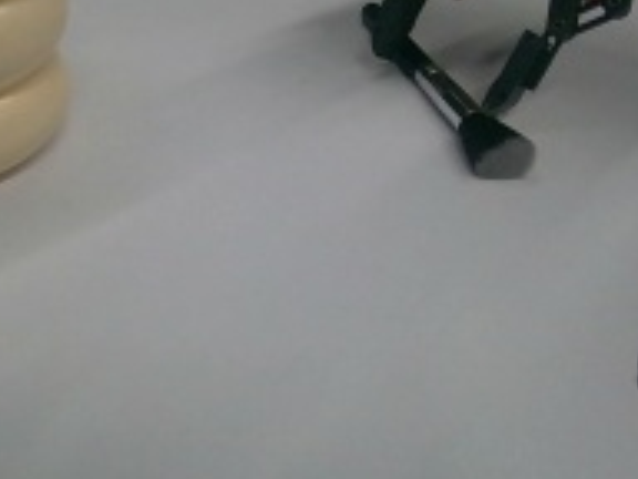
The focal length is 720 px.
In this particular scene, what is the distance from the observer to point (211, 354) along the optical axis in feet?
0.686

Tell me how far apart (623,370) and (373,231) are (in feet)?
0.297

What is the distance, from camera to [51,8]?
22.4 centimetres

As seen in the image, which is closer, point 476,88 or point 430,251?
point 430,251

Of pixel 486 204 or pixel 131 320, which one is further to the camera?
pixel 486 204

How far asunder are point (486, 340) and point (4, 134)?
171 mm

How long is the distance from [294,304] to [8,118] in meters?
0.113

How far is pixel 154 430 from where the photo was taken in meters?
0.186

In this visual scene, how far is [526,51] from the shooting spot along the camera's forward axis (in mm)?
324

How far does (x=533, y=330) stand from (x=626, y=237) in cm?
7.5

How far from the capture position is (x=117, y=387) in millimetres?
193

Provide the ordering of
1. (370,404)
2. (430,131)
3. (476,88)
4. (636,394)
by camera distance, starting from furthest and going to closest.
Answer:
1. (476,88)
2. (430,131)
3. (636,394)
4. (370,404)

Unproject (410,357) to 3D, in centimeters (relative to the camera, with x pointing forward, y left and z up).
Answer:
(22.5, -2.7, -3.5)

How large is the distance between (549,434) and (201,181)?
0.470 feet

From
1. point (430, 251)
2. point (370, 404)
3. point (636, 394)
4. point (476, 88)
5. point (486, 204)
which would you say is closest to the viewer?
point (370, 404)

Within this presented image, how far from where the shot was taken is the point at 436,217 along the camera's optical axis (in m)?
0.281

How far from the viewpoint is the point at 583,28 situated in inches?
12.93

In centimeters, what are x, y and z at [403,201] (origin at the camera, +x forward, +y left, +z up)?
(28.5, -3.2, 1.5)

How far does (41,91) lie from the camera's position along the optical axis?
0.785 ft

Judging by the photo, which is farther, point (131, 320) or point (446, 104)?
point (446, 104)

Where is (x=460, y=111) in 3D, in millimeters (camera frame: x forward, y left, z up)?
(327, -61, 57)

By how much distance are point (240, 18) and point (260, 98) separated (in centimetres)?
8.2

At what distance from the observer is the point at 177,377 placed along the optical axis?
0.656 feet
